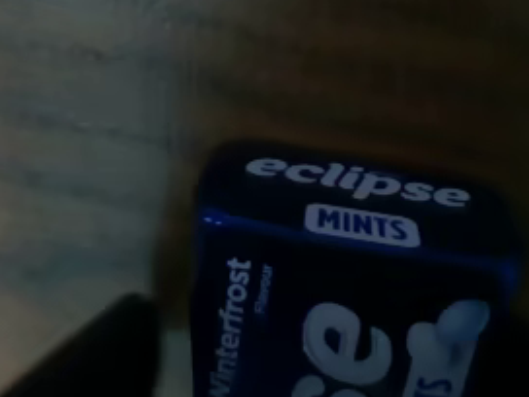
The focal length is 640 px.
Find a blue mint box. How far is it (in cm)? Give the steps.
Location: (358, 252)
Opposite edges: (193, 295), (512, 295)
Size in the image = 512 − 193 = 319 px
Physical size ≈ 3.7 cm
Distance = focal length × physical size ÷ size in the image = 640 × 3.7 ÷ 319 = 7.4 cm
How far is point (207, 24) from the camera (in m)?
0.08
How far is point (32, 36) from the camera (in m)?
0.09
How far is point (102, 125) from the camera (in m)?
0.09
